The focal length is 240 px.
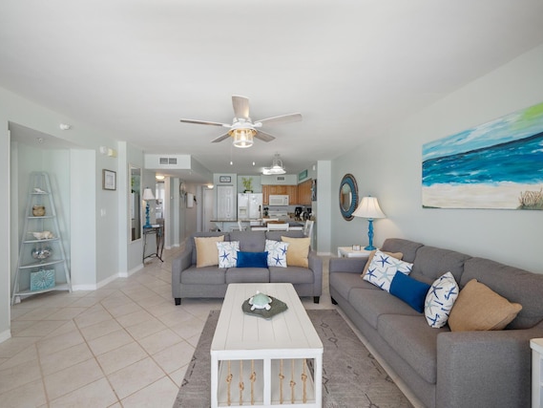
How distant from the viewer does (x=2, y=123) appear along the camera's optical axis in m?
2.29

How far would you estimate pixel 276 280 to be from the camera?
3157 millimetres

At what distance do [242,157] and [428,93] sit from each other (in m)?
4.01

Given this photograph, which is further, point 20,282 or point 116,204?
point 116,204

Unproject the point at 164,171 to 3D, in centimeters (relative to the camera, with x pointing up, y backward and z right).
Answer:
(80, -588, -266)

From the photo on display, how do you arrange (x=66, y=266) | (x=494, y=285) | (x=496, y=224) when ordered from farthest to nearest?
(x=66, y=266) > (x=496, y=224) > (x=494, y=285)

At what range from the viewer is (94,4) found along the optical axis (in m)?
1.34

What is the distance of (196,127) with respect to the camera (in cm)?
351

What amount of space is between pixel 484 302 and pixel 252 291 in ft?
5.88

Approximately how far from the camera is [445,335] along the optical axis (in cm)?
135

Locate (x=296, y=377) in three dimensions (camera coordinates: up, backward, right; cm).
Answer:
(-119, -167, 16)

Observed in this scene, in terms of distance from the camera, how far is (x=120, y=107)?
9.10 feet

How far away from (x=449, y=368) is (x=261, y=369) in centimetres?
115

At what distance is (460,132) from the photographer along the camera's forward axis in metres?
2.44

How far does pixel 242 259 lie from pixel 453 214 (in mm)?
2464

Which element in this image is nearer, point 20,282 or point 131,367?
point 131,367

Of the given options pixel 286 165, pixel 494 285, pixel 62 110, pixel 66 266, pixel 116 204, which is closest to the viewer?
pixel 494 285

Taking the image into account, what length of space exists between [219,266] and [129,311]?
122 cm

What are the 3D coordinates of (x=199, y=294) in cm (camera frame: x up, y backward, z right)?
(-118, -313, -95)

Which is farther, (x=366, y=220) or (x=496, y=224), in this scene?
(x=366, y=220)

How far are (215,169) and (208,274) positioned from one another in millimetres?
5299

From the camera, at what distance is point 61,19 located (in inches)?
56.8

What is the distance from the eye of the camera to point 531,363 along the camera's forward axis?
135 centimetres
